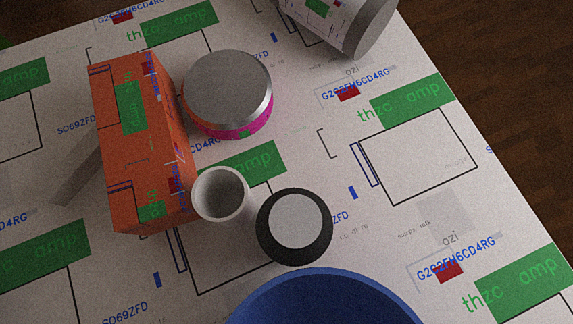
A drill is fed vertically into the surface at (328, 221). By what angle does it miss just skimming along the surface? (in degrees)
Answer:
31
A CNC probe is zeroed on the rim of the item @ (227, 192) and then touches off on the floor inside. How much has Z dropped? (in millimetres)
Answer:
64
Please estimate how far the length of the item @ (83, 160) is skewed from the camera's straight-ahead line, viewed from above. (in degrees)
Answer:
36
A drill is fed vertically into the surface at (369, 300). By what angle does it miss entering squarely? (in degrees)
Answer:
66
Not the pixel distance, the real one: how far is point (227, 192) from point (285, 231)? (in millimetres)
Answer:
125
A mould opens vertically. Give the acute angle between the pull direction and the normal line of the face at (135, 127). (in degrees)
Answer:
0
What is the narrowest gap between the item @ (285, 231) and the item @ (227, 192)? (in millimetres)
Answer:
12
